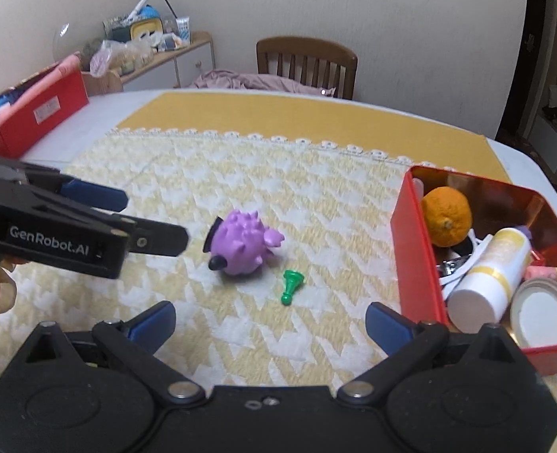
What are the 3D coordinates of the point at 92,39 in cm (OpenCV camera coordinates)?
(-65.7, -67.6, 74.3)

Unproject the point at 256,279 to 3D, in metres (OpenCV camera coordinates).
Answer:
(-0.018, 0.044, 0.241)

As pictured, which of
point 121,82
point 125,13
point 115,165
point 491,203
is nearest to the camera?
point 491,203

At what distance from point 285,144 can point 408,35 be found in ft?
3.043

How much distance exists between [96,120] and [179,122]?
0.238m

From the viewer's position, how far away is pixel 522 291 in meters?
0.177

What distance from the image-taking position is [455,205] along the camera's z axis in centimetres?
21.7

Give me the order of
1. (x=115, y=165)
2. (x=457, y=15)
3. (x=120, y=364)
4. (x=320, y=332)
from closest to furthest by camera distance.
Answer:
(x=120, y=364), (x=320, y=332), (x=115, y=165), (x=457, y=15)

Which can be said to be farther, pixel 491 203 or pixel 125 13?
pixel 125 13

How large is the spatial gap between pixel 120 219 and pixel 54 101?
2.197 ft

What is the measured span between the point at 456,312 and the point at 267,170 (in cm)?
25.7

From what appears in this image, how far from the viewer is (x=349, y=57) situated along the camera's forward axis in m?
0.837

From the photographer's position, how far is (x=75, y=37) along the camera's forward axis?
0.657 m

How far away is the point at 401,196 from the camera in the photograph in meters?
0.255

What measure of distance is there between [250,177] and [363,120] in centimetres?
23.7

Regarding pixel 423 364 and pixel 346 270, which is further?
pixel 346 270

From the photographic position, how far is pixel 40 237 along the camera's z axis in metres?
0.084

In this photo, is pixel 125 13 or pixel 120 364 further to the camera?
pixel 125 13

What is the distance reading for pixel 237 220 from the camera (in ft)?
0.746

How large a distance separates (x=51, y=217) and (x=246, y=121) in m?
0.398

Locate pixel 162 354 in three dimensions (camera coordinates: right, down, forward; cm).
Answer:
(-8.6, 9.4, 19.2)

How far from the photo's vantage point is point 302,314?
21.8 centimetres

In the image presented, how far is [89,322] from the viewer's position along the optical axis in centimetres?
20.6
